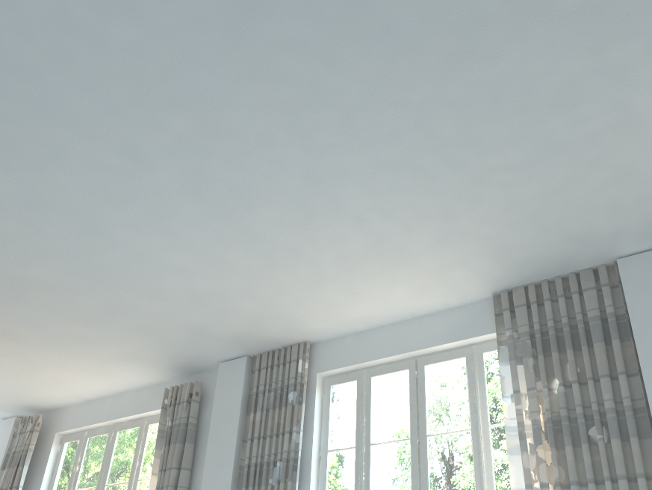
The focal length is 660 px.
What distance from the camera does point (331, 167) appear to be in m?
4.17

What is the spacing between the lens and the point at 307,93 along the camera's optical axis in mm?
3654

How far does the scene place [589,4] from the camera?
122 inches

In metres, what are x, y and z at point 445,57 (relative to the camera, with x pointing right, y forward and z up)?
(0.61, 3.40, 0.96)

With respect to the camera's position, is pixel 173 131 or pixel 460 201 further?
pixel 460 201

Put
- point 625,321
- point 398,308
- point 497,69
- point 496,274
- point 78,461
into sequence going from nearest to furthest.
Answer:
1. point 497,69
2. point 625,321
3. point 496,274
4. point 398,308
5. point 78,461

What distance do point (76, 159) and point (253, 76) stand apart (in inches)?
55.8

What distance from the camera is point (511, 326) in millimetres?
5143

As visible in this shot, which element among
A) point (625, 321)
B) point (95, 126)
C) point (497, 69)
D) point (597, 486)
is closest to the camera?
point (497, 69)

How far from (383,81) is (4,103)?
2.19m

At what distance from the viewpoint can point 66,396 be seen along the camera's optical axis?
26.1 ft

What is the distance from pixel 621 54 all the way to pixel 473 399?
9.55ft

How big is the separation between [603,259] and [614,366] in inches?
31.3

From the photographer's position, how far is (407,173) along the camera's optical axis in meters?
4.18

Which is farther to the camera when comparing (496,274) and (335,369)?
(335,369)

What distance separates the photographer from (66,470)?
785cm

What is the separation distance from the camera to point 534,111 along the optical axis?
3687 millimetres

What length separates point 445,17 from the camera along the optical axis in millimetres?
3199

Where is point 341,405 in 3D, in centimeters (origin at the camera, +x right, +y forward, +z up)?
(14, 596, -145)

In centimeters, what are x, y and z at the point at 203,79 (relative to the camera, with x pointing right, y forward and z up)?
(-67, 361, 90)

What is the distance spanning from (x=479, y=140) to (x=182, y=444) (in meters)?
4.36

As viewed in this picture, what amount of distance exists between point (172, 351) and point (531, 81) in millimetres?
4573

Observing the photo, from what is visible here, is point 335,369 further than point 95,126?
Yes
